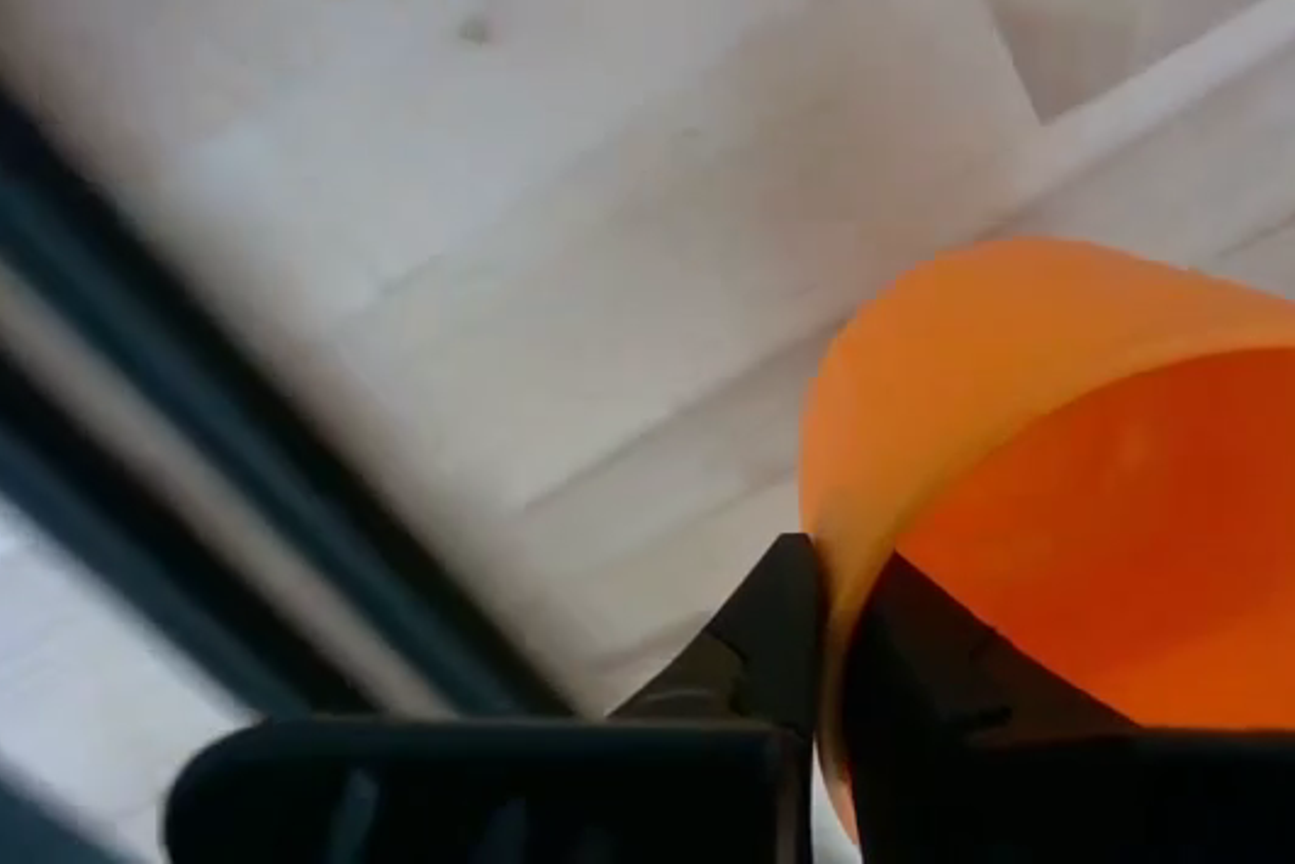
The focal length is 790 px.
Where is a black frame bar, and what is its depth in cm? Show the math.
Position in the image: (35, 210)
Edges: (194, 444), (266, 378)
Span in the image = √((266 − 194)² + (444 − 378)²) = 98 px
Real span ≈ 2.3 cm
Depth = focal length × real span / span in the image = 790 × 2.3 / 98 = 18.5 cm
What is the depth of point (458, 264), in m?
0.185
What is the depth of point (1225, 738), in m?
0.037
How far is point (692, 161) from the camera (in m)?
0.173
